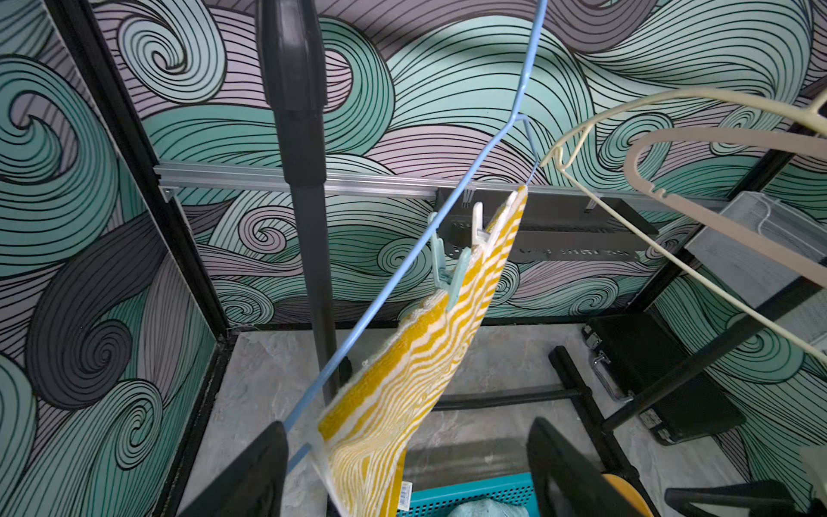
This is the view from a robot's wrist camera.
Q: how to center the jaws on the label at pixel 406,490? left or right, up or down, how much
Options: left 0.003 metres / up 0.397 metres | left 0.003 metres / down 0.397 metres
A: left 0.003 metres / down 0.397 metres
Q: Looking at this photo, what's the depth of the label at pixel 406,490?
Options: 0.439 metres | 0.211 metres
A: 0.439 metres
